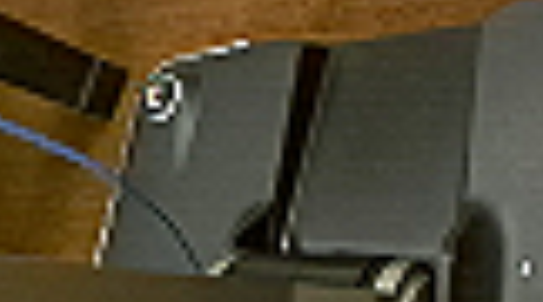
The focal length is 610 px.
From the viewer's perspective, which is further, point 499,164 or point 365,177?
point 365,177

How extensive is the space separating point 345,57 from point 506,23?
0.195 meters

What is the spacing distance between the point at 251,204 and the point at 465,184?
0.217m

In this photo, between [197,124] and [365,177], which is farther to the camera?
[197,124]

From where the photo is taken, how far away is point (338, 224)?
1.862ft

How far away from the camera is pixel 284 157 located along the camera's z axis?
60.1cm

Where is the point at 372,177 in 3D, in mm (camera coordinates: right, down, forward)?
(95, 25, 566)

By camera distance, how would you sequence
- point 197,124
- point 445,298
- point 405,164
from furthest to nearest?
point 197,124 → point 405,164 → point 445,298

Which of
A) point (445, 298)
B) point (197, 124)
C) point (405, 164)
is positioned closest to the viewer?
point (445, 298)

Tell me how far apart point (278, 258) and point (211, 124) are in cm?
23.5

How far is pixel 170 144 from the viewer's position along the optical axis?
27.37 inches

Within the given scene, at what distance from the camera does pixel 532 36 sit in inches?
18.82

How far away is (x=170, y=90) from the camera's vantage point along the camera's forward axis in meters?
0.710

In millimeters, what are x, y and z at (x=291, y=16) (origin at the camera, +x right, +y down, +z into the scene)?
(28, -164, 770)

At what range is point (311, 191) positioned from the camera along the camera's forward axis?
602 millimetres

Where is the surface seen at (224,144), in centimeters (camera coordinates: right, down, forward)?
(-4.6, -0.6, 64.8)

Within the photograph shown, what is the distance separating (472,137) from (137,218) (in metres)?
0.383

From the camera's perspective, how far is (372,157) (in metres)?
0.576

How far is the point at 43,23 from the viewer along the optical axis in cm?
114.1

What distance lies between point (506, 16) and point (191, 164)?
351 millimetres

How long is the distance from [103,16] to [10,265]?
876 millimetres

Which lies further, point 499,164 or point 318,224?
point 318,224

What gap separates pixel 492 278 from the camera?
430 millimetres
